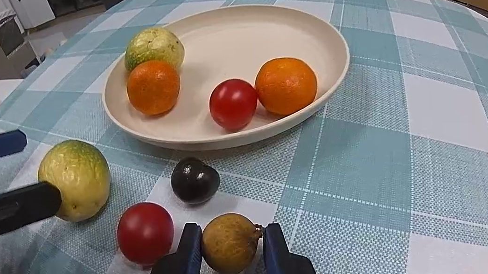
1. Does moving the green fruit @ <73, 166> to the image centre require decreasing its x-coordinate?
No
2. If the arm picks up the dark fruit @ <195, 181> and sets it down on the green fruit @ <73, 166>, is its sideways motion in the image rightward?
No
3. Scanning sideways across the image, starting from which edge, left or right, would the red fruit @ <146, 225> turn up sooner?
Left
